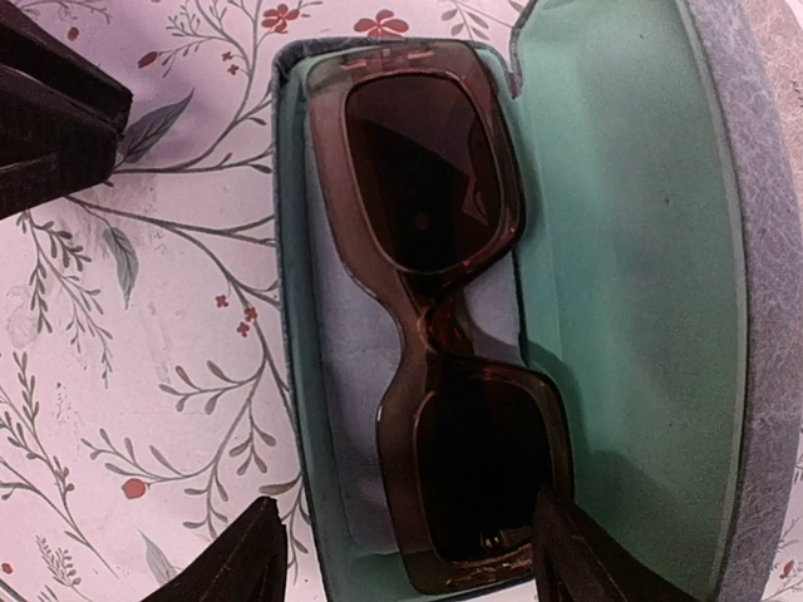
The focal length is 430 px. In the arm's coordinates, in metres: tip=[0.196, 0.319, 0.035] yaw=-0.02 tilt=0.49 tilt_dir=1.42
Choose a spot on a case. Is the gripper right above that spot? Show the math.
Case: pixel (650, 294)
Spot straight below the gripper: (409, 517)
Gap right in the picture ≈ 0.046 m
Gap up in the picture ≈ 0.051 m
Picture right, in the arm's axes = (cos(yaw), sin(yaw)) = (cos(-0.02), sin(-0.02)) = (1.000, -0.020)
Picture up, in the arm's axes = (-sin(yaw), cos(yaw)) = (0.020, 1.000)
Move = gap right * picture right + gap up * picture up = 0.046 * (1.000, -0.020) + 0.051 * (0.020, 1.000) = (0.047, 0.050) m
Target = tip + move = (0.196, 0.319) + (0.047, 0.050) = (0.243, 0.369) m
Length of the move = sqrt(0.047^2 + 0.050^2) = 0.069 m
Lined up (within 0.02 m)? 0.069 >= 0.02, so no
